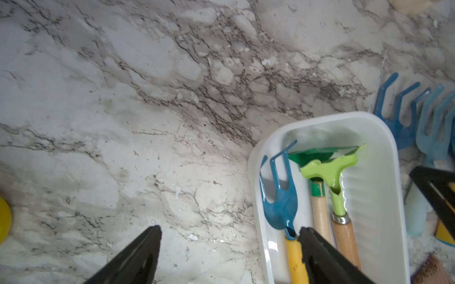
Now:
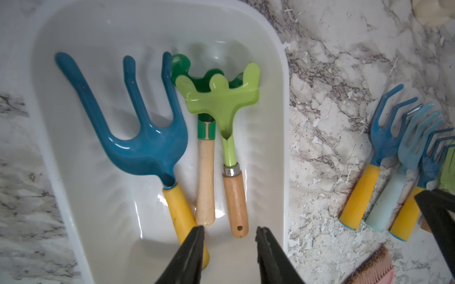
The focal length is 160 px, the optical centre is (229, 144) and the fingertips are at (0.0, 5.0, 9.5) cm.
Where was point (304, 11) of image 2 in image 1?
[277, 30]
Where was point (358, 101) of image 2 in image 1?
[352, 97]
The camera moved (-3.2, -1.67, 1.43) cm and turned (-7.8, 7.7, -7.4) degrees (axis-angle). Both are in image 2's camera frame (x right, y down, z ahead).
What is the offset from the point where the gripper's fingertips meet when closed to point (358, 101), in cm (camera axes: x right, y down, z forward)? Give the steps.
Same point in image 1: (352, 97)
Lens distortion: small
With the camera's turn undone = (352, 97) rotated by (7.8, -7.7, 7.4) degrees = (331, 92)
Parallax in x = 331 - 358 = -27 px
Pixels from centre = 331 - 229 = 102 px
Depth = (focal length · move right - pixels from centre · move ahead) / parallax = (160 · (-3.2) - 102 · 1.43) / (-27) = (-512 - 145.86) / (-27) = -657.86 / (-27) = 24.4 cm
Right of the camera ≈ 19.7 cm
Down from the camera ≈ -6.2 cm
Offset = (right, down, depth) - fingertips = (19.7, -6.2, 24.4) - (0.0, 5.0, 9.5) = (19.7, -11.2, 14.9) cm
Would the fingertips close on that exact spot? no
